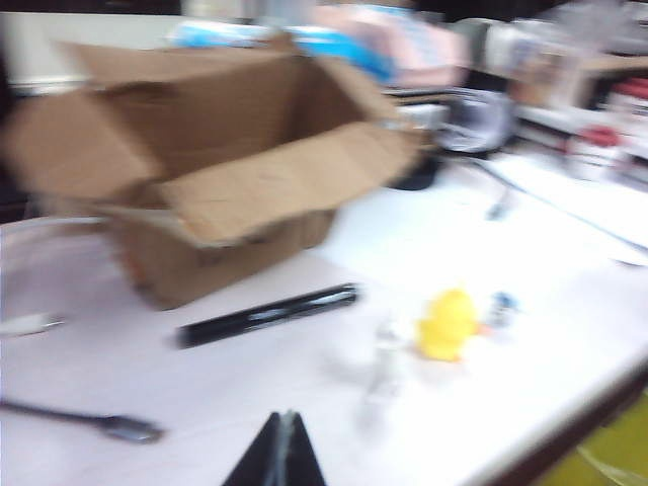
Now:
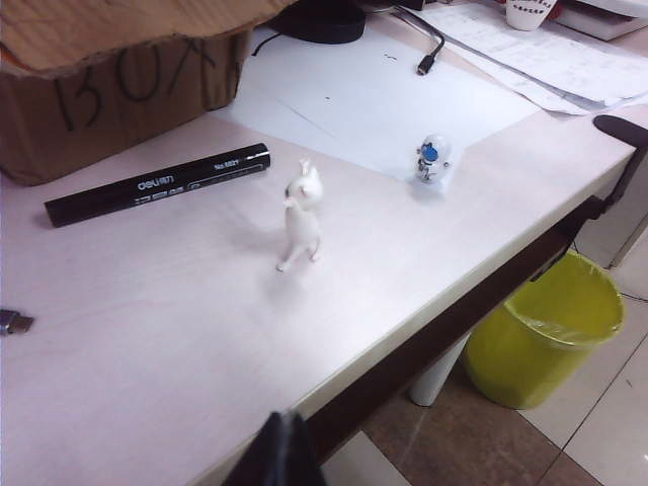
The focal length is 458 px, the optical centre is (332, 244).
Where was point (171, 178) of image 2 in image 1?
[277, 311]
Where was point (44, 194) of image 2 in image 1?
[174, 318]
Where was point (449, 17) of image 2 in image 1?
[514, 166]
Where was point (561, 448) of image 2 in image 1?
out of view
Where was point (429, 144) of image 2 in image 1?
[503, 293]
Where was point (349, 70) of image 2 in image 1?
[425, 214]
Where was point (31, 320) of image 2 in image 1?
[160, 433]
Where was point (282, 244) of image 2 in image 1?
[369, 377]
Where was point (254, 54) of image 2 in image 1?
hidden
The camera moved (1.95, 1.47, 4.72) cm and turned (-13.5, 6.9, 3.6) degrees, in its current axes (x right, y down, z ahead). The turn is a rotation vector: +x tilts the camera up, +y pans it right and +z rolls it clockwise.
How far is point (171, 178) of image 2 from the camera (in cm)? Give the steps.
In image 1: (277, 311)
Lens distortion: small
With the camera's turn undone = (277, 311) rotated by (13.5, -6.9, -3.6) degrees = (221, 208)
Disparity in x = 221 - 171 = 50 px
Pixels from centre = 221 - 332 = -111 px
Depth = (focal length * move right - pixels from centre * move ahead) / disparity = (458 * 1.95 - (-111) * 4.72) / 50 = (893.1 - (-523.92)) / 50 = 1417.02 / 50 = 28.3 cm
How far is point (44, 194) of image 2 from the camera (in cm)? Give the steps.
In image 1: (174, 318)
Lens distortion: small
With the camera's turn undone = (174, 318) rotated by (13.5, -6.9, -3.6) degrees = (113, 222)
Disparity in x = 113 - 44 = 69 px
Pixels from centre = 113 - 332 = -219 px
Depth = (focal length * move right - pixels from centre * move ahead) / disparity = (458 * 1.95 - (-219) * 4.72) / 69 = (893.1 - (-1033.68)) / 69 = 1926.78 / 69 = 27.9 cm
